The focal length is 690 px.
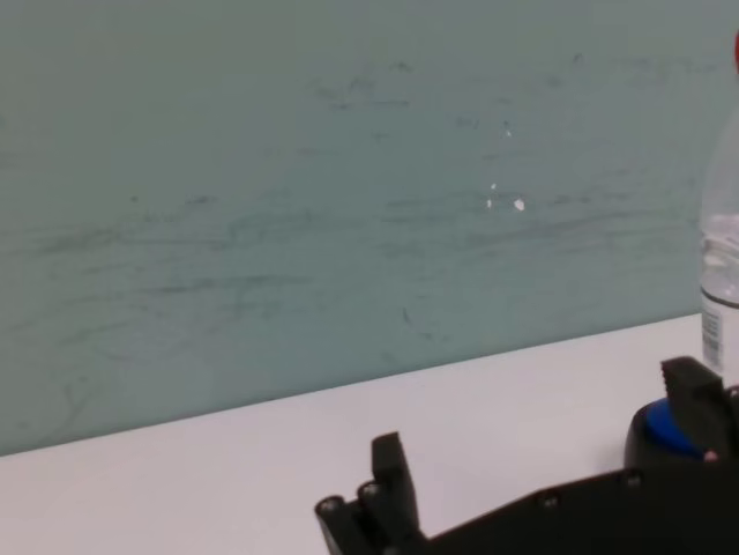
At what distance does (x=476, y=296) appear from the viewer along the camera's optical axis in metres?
0.57

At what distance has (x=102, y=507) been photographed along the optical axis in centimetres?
42.1

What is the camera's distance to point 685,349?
1.823 feet

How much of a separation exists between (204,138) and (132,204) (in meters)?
0.07

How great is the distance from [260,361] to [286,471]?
0.12 m

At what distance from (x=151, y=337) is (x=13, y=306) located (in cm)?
9.4

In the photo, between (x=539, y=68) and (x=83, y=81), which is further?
(x=539, y=68)

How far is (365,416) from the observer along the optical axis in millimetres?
499

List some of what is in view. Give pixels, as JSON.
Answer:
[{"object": "bottle", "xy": [723, 278]}]

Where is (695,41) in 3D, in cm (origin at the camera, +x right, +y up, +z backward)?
(25.9, 20.3, -57.1)

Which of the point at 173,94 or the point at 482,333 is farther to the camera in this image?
the point at 482,333

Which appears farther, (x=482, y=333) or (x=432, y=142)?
(x=482, y=333)

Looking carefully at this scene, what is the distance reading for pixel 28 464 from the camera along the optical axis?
0.49m

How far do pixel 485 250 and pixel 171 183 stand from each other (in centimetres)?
24.9

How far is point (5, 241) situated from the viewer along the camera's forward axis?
0.48 m

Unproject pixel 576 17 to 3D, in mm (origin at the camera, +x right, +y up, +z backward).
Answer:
(153, 210, -541)

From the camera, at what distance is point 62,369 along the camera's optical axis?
0.51m

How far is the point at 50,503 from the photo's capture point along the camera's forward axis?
433 millimetres
